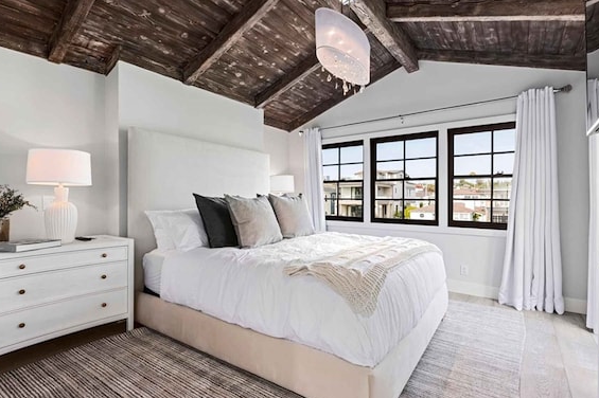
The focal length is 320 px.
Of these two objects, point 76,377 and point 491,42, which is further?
point 491,42

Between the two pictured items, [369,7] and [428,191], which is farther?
[428,191]

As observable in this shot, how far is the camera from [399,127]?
436 cm

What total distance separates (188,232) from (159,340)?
2.91 ft

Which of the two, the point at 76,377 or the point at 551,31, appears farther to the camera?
the point at 551,31

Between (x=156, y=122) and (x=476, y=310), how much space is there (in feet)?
12.5

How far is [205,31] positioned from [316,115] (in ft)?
7.86

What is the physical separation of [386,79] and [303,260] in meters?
3.41

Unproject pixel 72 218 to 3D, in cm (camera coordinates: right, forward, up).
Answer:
(-174, 237, -15)

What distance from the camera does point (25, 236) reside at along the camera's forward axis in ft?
8.42

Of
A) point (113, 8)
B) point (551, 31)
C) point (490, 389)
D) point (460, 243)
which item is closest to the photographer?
point (490, 389)

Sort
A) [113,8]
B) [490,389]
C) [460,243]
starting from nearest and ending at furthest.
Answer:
1. [490,389]
2. [113,8]
3. [460,243]

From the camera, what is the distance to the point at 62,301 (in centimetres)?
218

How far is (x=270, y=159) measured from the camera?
515cm

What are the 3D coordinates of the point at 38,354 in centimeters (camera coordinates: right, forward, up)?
(-190, 223, -113)

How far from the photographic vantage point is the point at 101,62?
310 centimetres

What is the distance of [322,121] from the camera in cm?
510

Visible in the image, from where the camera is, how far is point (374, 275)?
1.73 m

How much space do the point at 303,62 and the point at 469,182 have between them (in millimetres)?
2473

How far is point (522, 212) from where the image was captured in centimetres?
340

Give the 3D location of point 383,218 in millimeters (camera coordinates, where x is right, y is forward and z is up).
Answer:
(1189, 4551, -283)

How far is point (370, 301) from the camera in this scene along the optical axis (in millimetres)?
1564

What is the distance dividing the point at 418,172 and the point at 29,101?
423 centimetres
